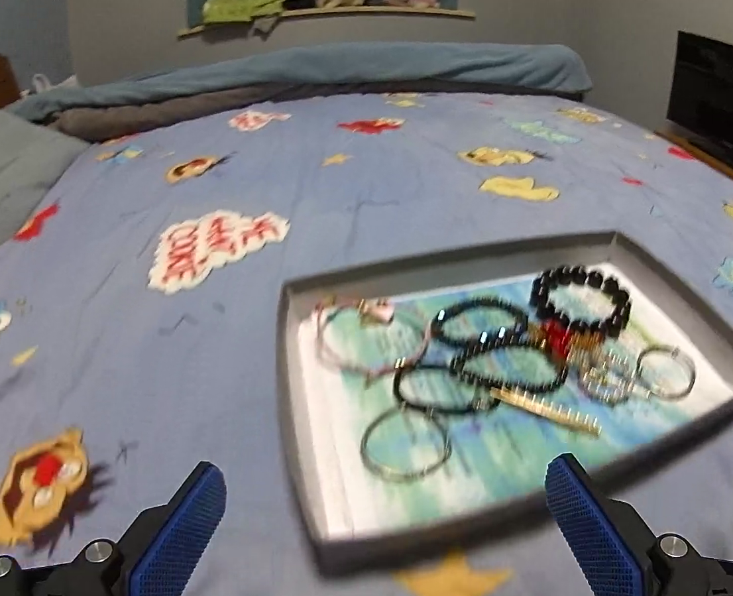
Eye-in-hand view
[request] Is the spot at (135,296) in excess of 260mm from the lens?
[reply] yes
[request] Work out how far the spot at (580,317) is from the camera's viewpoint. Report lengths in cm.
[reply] about 27.1cm
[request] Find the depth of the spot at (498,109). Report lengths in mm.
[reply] about 882mm
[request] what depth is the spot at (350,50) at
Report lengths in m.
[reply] about 1.045m
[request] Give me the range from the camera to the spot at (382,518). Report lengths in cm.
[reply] about 16.8cm
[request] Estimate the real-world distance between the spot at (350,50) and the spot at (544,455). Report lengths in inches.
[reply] about 46.9in
